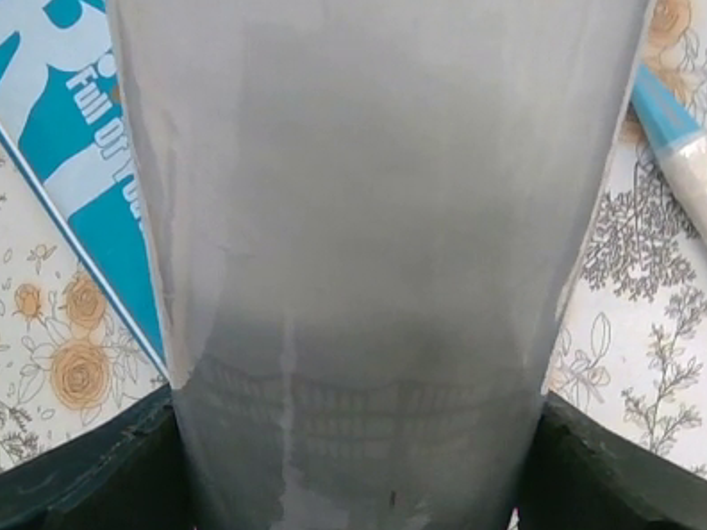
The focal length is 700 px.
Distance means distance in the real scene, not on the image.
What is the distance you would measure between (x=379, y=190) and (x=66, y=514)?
0.05 m

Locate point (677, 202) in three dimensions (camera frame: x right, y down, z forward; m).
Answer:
(0.148, -0.028, 0.316)

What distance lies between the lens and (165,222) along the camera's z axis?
3.17 inches

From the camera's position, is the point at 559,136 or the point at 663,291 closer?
the point at 559,136

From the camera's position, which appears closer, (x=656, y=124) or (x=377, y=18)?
(x=377, y=18)

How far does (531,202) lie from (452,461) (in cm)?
3.8

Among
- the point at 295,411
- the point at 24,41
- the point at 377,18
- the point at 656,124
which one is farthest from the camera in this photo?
the point at 24,41

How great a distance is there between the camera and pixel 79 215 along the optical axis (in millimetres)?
384

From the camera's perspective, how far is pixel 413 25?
6.0 cm

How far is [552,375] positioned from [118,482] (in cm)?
26.3

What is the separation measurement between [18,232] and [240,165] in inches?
15.40

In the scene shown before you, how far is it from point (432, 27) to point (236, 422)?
0.182 feet

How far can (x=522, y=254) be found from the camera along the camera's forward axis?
0.08 m

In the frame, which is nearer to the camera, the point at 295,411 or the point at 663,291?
the point at 295,411

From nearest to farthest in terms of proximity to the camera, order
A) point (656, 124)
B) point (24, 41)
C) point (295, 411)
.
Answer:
point (295, 411)
point (656, 124)
point (24, 41)

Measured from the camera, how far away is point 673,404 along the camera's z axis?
0.31 metres

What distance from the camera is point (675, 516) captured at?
0.07 metres

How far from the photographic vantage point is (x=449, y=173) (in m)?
0.07

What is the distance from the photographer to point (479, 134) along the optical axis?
0.07m

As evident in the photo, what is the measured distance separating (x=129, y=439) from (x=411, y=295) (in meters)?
0.05

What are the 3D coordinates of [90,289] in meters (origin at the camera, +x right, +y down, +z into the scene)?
(-0.149, 0.014, 0.396)

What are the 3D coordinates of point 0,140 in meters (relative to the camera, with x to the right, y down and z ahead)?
(-0.203, -0.072, 0.405)

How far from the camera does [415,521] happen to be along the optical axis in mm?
97
